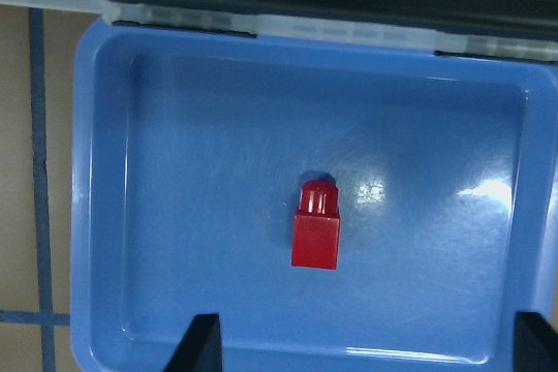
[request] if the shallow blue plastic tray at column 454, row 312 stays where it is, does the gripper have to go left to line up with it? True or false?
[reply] false
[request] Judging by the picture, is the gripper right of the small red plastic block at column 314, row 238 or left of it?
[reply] right
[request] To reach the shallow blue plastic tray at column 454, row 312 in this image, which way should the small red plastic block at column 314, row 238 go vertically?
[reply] down
